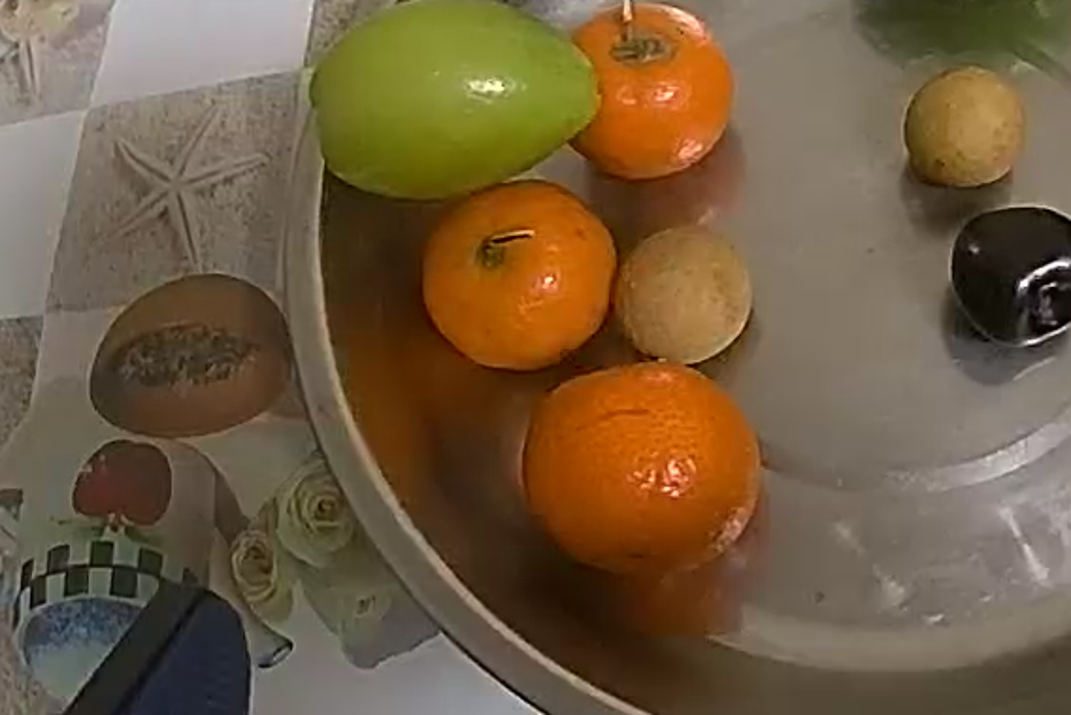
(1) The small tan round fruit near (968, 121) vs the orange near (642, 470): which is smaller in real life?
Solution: The small tan round fruit
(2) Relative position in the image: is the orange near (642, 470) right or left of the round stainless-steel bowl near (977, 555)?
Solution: Left
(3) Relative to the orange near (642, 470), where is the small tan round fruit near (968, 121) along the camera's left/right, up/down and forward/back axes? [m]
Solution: 0.062 m to the right, then 0.062 m up, then 0.035 m forward
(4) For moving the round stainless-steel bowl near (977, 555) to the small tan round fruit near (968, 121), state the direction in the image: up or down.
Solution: Up
